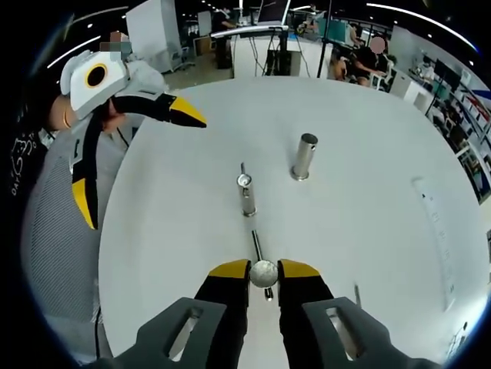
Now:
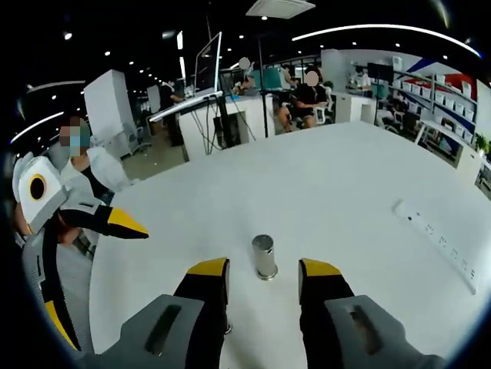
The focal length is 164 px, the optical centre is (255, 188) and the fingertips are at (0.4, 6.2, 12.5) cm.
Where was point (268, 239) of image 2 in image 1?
[314, 138]
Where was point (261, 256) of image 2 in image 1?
[302, 152]
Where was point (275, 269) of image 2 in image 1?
[306, 174]
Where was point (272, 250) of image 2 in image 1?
[314, 147]
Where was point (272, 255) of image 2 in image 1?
[312, 155]
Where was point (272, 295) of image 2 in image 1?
[299, 194]
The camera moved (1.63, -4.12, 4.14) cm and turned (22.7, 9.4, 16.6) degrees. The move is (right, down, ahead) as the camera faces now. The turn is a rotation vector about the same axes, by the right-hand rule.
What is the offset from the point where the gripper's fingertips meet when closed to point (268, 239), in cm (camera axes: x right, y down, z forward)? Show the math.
In image 1: (314, 138)
Lens distortion: too large to triangulate
Depth ≈ 13.9 cm
Right of the camera ≈ 1.2 cm
Down from the camera ≈ 4.6 cm
From the fingertips = (right, down, depth) − fingertips = (1.2, 4.6, 13.9) − (0.4, 6.2, 12.5) = (0.8, -1.6, 1.4) cm
Between the fingers? maybe
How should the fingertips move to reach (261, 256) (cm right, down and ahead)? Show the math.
In image 1: (302, 152)
Lens distortion: too large to triangulate
Depth ≈ 13.9 cm
Right of the camera ≈ 0.5 cm
Down from the camera ≈ 6.2 cm
From the fingertips = (right, down, depth) − fingertips = (0.5, 6.2, 13.9) − (0.4, 6.2, 12.5) = (0.1, 0.0, 1.4) cm
Between the fingers? maybe
